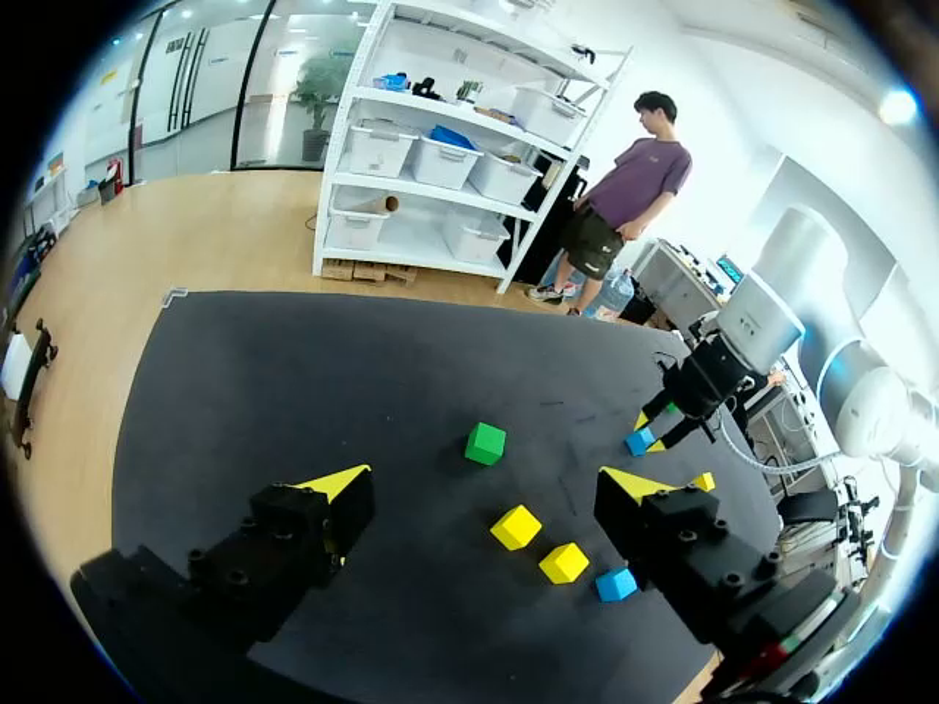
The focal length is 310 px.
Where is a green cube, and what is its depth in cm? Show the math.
Location: (487, 440)
Edges: (480, 463), (492, 426)
Size in pixels = √((492 - 480)² + (463 - 426)²) = 39 px
Real size ≈ 3.9 cm
Depth = focal length · real size / size in pixels = 310 · 3.9 / 39 = 31.0 cm
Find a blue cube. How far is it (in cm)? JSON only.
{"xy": [614, 585], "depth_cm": 23.0}
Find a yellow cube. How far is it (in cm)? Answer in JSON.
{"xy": [517, 527], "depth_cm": 24.5}
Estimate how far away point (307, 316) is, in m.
0.334
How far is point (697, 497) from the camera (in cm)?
6.2
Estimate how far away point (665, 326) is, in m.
2.587
